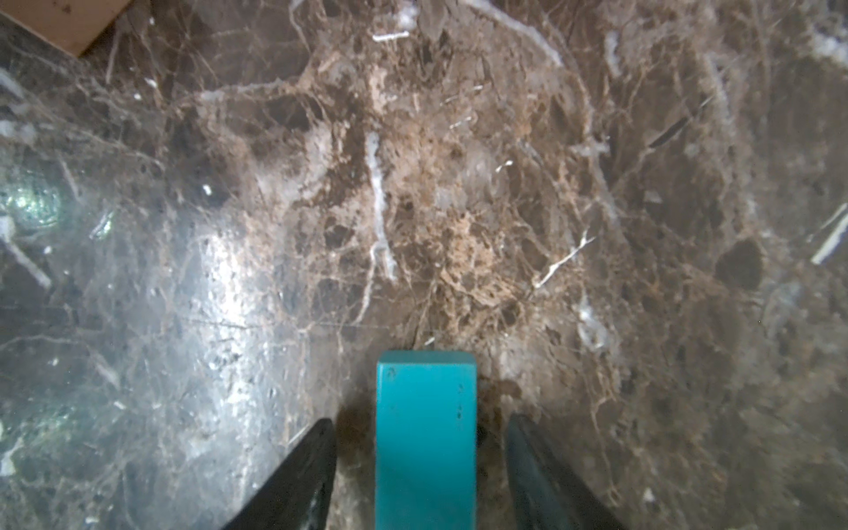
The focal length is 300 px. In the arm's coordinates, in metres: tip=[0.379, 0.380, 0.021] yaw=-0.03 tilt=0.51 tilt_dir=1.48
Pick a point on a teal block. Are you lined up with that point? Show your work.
Teal block: at (425, 440)
Where the gripper would land: (424, 432)
Error right in the picture ≈ 0.000 m
Error up in the picture ≈ 0.002 m
Picture right, in the arm's axes = (cos(yaw), sin(yaw)) = (cos(-0.03), sin(-0.03)) = (1.000, -0.030)
Picture up, in the arm's axes = (-sin(yaw), cos(yaw)) = (0.030, 1.000)
Move = error right × picture right + error up × picture up = 0.000 × (1.000, -0.030) + 0.002 × (0.030, 1.000) = (0.000, 0.002) m
New position = tip + move = (0.379, 0.380) + (0.000, 0.002) = (0.379, 0.382) m
Length of the move = √(0.000² + 0.002²) = 0.002 m
Lined up (within 0.02 m)? 0.002 < 0.02, so yes
